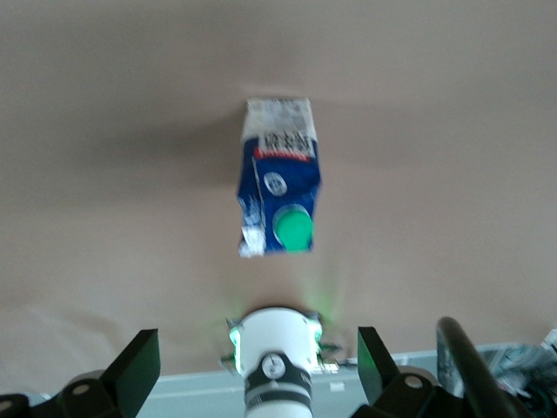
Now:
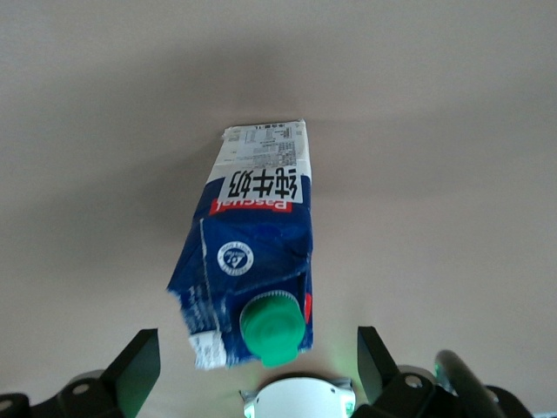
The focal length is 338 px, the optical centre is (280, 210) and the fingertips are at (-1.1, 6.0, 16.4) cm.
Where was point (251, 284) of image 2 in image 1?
[286, 200]
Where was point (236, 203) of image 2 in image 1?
[272, 153]
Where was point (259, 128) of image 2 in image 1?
[276, 103]
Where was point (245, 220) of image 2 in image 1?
[280, 163]
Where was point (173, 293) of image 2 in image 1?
[240, 200]
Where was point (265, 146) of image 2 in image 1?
[283, 117]
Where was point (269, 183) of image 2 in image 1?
[291, 142]
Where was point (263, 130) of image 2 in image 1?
[279, 104]
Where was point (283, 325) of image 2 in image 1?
[301, 226]
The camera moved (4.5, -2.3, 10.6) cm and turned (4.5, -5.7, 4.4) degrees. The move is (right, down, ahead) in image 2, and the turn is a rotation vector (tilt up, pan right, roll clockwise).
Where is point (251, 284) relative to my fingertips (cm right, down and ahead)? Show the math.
Same point in image 1: (286, 200)
Lens distortion: small
Corrected for the turn = (286, 200) rotated by (-4.5, 5.7, -4.4) degrees = (320, 225)
Disparity in x = 320 - 251 = 69 px
Pixels from centre = 320 - 280 = 40 px
Depth = (focal length * move right - pixels from centre * move ahead) / disparity = (338 * 4.5 - 40 * 10.6) / 69 = (1521 - 424) / 69 = 1097 / 69 = 15.9 cm
Right of the camera = (x - centre x) * depth / focal length = (251 - 280) * 15.9 / 338 = -1.4 cm
Down from the camera = (y - centre y) * depth / focal length = (284 - 210) * 15.9 / 338 = 3.5 cm
Offset = (right, down, depth) - fingertips = (-1.4, 3.5, 15.9) - (-1.1, 6.0, 16.4) = (-0.3, -2.5, -0.5) cm
Between the fingers? no
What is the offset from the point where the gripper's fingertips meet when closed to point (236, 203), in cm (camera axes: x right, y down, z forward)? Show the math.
Same point in image 1: (272, 153)
Lens distortion: small
Corrected for the turn = (272, 153) rotated by (-4.5, 5.7, -4.4) degrees = (302, 179)
Disparity in x = 302 - 236 = 66 px
Pixels from centre = 302 - 280 = 22 px
Depth = (focal length * move right - pixels from centre * move ahead) / disparity = (338 * 4.5 - 22 * 10.6) / 66 = (1521 - 233.2) / 66 = 1287.8 / 66 = 19.5 cm
Right of the camera = (x - centre x) * depth / focal length = (236 - 280) * 19.5 / 338 = -2.5 cm
Down from the camera = (y - centre y) * depth / focal length = (203 - 210) * 19.5 / 338 = -0.4 cm
Offset = (right, down, depth) - fingertips = (-2.5, -0.4, 19.5) - (-1.1, 6.0, 16.4) = (-1.4, -6.4, 3.1) cm
Between the fingers? no
